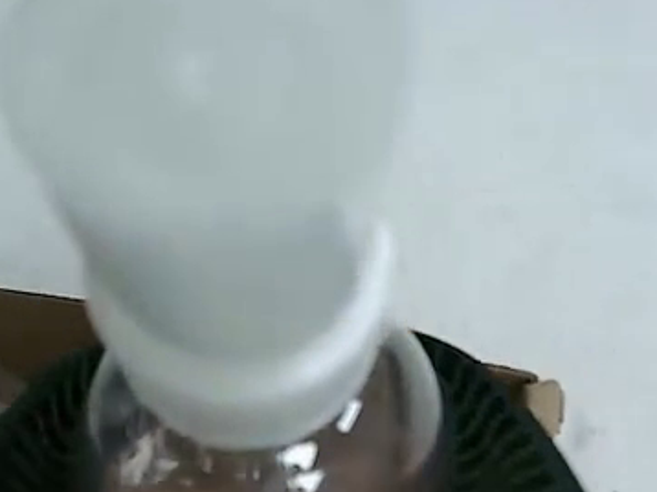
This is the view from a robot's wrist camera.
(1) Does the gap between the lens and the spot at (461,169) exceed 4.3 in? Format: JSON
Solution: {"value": true}
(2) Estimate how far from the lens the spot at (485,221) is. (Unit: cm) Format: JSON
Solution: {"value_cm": 22.3}
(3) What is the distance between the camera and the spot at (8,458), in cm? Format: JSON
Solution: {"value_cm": 10.0}
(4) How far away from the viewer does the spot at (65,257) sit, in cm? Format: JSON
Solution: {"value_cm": 22.8}
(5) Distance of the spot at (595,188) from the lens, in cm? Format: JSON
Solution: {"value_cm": 22.5}
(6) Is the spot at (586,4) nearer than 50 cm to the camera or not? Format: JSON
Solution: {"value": true}
